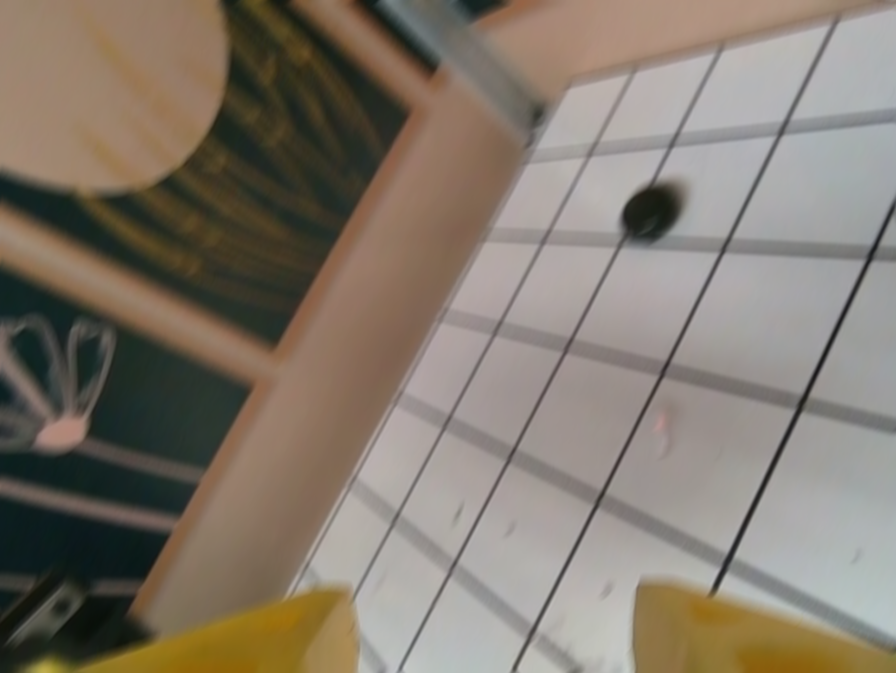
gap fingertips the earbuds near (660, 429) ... 344 millimetres
